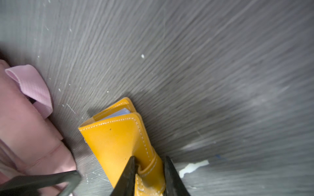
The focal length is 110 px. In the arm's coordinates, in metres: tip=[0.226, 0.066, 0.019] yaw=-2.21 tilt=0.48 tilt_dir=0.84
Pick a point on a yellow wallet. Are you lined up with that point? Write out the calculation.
Yellow wallet: pixel (115, 141)
Spot straight below the gripper: (149, 161)
Error right in the picture ≈ -0.028 m
Error up in the picture ≈ 0.017 m
Picture right, in the arm's axes = (cos(yaw), sin(yaw)) = (cos(-2.21), sin(-2.21)) = (-0.597, -0.803)
Picture up, in the arm's axes = (-sin(yaw), cos(yaw)) = (0.803, -0.597)
Move = error right · picture right + error up · picture up = -0.028 · (-0.597, -0.803) + 0.017 · (0.803, -0.597) = (0.030, 0.012) m
Target = tip + move = (0.226, 0.066) + (0.030, 0.012) = (0.256, 0.078) m
Length of the move = √(0.030² + 0.012²) = 0.032 m
Lined up (within 0.02 m)? 0.032 ≥ 0.02, so no
